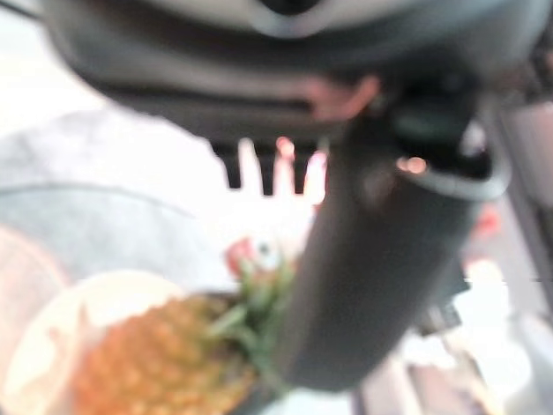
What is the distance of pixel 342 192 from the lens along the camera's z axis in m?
0.063

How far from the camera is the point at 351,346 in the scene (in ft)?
0.272

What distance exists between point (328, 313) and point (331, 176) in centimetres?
4.1

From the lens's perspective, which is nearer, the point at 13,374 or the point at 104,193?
the point at 13,374

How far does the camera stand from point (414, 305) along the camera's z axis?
6.8cm

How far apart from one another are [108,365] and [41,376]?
1.35 inches

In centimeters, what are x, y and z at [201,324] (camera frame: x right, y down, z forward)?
(-4.7, 7.4, 16.8)

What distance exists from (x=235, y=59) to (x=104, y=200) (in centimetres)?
26.7

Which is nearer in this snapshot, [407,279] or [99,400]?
[407,279]

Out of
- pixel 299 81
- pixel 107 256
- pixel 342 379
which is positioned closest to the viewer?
pixel 299 81

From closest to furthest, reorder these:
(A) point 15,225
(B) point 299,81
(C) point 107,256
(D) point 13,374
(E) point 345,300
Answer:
1. (B) point 299,81
2. (E) point 345,300
3. (D) point 13,374
4. (A) point 15,225
5. (C) point 107,256

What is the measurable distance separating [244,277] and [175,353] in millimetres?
61

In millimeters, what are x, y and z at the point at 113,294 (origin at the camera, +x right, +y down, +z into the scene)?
(-126, 68, 209)

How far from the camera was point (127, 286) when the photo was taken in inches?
8.69

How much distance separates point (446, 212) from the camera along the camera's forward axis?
51 mm

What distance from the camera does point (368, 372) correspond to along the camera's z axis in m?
0.089

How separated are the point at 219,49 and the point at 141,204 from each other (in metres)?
0.297

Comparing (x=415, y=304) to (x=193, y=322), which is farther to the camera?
(x=193, y=322)

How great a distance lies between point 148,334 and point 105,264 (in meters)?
0.090

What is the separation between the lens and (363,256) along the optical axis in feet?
0.207

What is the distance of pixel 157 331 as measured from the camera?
0.172m

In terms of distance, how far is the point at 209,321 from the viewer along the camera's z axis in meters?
0.168

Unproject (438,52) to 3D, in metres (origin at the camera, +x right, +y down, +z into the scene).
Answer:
(0.027, -0.026, 0.045)
